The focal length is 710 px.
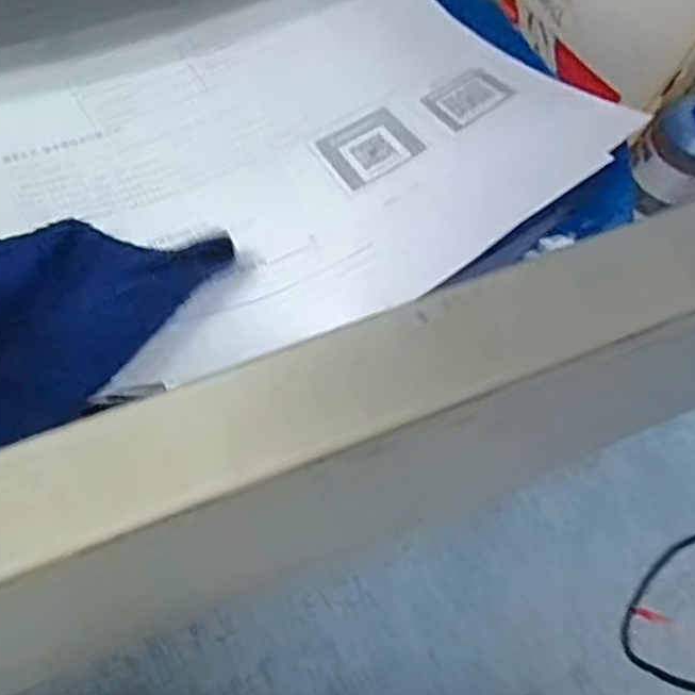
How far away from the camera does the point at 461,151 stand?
0.864 feet

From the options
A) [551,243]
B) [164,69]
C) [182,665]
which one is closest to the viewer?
[551,243]

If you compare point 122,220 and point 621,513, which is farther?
point 621,513

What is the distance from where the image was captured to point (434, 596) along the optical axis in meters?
0.676

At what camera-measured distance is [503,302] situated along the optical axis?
0.119 meters

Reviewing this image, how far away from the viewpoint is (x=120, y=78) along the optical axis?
0.271 meters

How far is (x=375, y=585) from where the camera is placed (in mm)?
667

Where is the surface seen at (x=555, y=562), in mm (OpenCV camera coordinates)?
(191, 204, 717)

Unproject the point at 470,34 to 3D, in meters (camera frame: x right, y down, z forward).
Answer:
(0.046, -0.124, 0.293)

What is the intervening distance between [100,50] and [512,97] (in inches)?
6.33

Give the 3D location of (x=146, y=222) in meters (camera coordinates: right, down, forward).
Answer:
(-0.070, -0.044, 0.238)

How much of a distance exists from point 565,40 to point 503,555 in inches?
20.85

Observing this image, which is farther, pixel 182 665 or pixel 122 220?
pixel 182 665

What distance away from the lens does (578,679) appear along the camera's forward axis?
66.7cm

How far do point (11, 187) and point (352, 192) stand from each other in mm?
121

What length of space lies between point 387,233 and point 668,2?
115 mm

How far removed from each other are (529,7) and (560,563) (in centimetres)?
55.5

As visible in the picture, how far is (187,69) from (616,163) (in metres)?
0.161

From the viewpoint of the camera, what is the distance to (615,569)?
0.723 metres

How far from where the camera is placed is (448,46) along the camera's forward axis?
11.47 inches

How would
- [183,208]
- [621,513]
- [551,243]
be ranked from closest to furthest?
[551,243], [183,208], [621,513]

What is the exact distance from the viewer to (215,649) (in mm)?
607

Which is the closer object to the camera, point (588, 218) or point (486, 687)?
point (588, 218)
